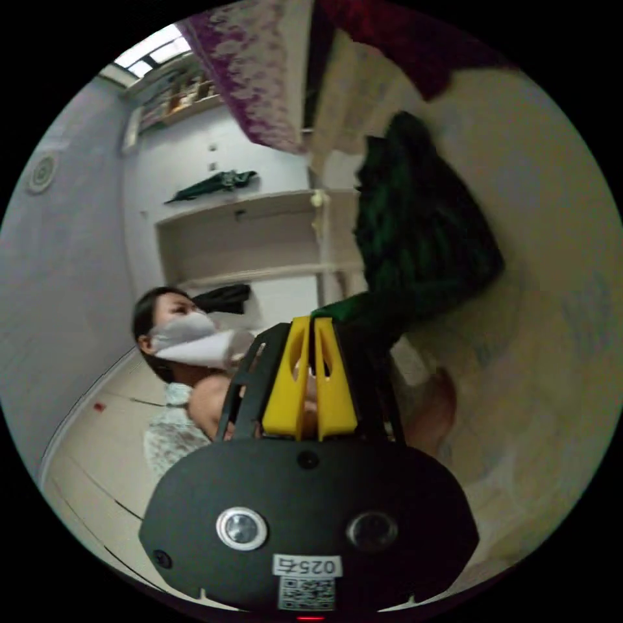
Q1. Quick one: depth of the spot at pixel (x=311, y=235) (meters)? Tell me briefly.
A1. It's about 2.44 m away.

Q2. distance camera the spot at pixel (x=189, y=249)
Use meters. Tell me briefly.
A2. Estimated at 2.32 m.

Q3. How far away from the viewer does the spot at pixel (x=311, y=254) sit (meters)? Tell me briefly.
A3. Maybe 2.55 m.

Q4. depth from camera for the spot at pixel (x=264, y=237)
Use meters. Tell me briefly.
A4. Roughly 2.40 m from the viewpoint.

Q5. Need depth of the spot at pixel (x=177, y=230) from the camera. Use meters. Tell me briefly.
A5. It's roughly 2.19 m from the lens.

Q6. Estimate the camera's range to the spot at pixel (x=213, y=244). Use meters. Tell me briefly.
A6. Around 2.35 m.

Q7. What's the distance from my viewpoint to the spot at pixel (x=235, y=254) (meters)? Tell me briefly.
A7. It's 2.44 m away.

